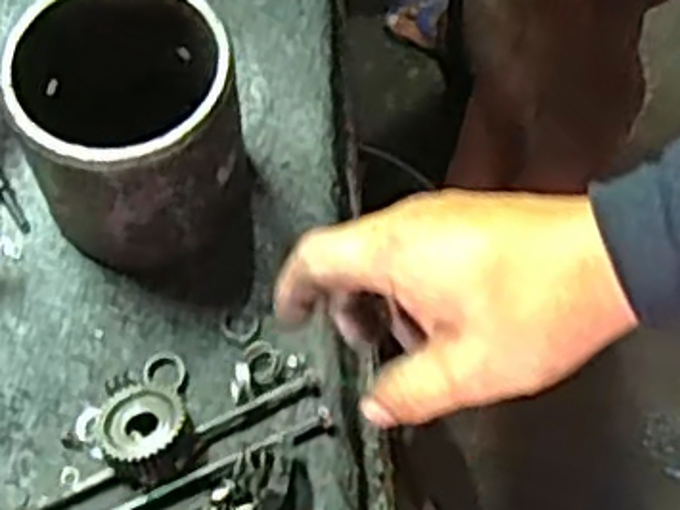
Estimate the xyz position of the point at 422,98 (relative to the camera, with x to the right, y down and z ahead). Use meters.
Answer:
(0.122, -0.232, 1.642)

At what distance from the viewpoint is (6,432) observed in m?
0.541

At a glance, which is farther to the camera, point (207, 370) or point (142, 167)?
point (207, 370)

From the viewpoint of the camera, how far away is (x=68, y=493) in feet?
1.722

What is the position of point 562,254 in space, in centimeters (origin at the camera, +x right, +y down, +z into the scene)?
(8.4, -0.1, 42.7)

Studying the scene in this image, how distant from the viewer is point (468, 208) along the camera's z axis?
17.80 inches

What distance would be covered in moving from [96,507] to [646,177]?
287 millimetres

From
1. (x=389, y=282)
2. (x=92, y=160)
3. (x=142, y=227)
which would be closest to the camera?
(x=389, y=282)

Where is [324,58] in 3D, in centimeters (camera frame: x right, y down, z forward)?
(-0.9, -11.5, 64.4)

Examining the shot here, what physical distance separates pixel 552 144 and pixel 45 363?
692 millimetres

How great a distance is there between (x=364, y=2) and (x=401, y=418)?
4.351 ft

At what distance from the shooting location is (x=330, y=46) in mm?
653

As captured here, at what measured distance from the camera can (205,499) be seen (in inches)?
20.56

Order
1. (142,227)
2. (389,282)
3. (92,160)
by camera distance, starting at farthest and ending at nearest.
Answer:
(142,227)
(92,160)
(389,282)

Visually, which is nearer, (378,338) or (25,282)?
(378,338)

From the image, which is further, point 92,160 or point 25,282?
point 25,282

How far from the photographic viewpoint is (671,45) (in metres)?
1.696

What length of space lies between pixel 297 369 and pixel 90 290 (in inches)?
4.65

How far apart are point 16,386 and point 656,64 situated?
1.343 meters

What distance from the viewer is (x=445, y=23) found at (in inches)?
64.06

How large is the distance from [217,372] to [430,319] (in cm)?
15.8

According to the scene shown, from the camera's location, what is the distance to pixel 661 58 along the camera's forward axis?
1687 mm

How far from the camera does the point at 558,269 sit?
16.63 inches
